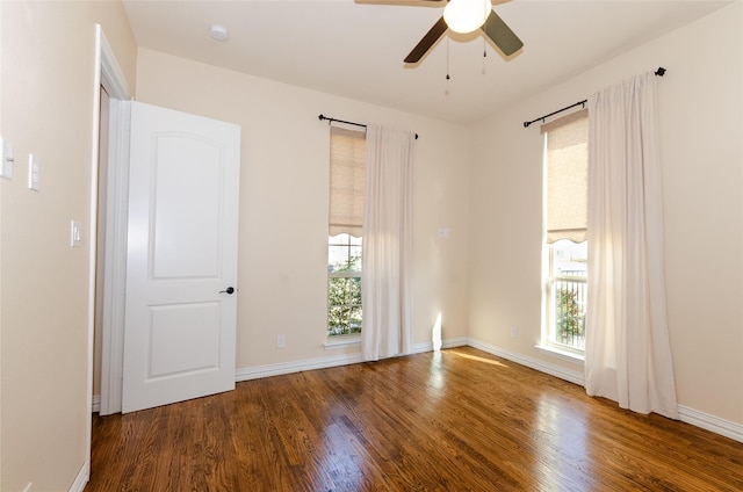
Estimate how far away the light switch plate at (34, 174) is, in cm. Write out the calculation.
Edges: (33, 154), (33, 190)
True size ≈ 13.6 cm
Size in the image = 190 - 154 = 36 px
Focal length ≈ 330 px
Distance from the camera = focal length · true size / size in the image = 330 · 13.6 / 36 = 124.7 cm
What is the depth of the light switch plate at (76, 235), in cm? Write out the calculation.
Edges: (76, 220), (75, 246)
True size ≈ 12.9 cm
Size in the image = √((76 - 75)² + (246 - 220)²) = 26 px
Distance from the camera = focal length · true size / size in the image = 330 · 12.9 / 26 = 163.7 cm
